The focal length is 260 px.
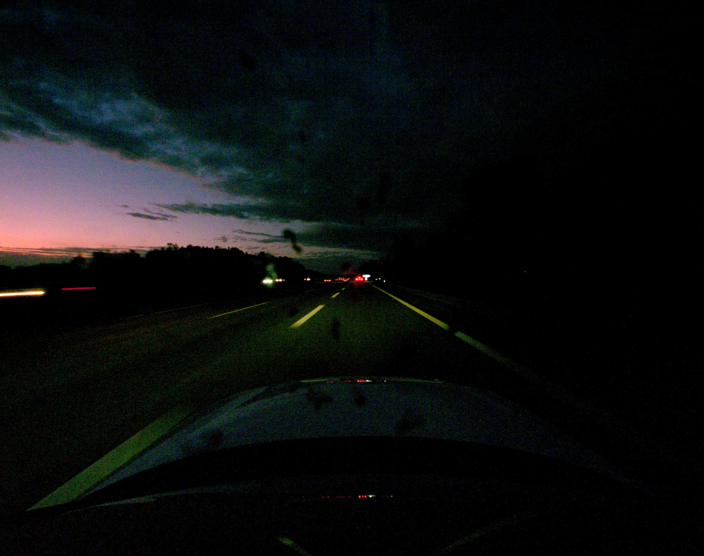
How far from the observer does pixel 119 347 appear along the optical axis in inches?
233

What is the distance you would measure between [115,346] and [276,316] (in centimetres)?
500

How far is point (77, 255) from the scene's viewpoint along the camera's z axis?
74.7m

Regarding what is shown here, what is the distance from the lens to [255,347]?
5869mm

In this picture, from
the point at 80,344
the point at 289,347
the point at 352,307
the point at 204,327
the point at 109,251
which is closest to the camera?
the point at 289,347

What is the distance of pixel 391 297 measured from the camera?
1852cm

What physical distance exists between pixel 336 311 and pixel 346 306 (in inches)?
77.0

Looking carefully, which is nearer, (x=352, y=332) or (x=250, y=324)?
(x=352, y=332)

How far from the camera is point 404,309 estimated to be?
12.1 meters

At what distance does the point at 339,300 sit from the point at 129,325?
35.7 feet

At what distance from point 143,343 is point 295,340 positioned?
363 centimetres

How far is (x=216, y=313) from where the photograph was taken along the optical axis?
11.9 m

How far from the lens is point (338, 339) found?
6.43 metres

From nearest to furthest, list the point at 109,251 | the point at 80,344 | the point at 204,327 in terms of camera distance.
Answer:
the point at 80,344
the point at 204,327
the point at 109,251

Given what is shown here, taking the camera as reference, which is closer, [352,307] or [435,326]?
[435,326]

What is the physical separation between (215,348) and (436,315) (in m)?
7.50

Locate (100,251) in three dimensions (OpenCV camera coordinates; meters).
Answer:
(-70.10, -6.64, 71.92)

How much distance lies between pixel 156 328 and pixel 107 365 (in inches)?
160

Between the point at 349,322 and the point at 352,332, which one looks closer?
the point at 352,332

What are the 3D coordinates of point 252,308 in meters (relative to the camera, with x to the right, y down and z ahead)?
(-5.38, 1.62, 13.56)

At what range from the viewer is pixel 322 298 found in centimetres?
1910

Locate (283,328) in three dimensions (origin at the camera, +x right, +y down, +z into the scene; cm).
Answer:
(-221, 154, 793)

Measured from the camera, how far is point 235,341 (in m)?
6.46
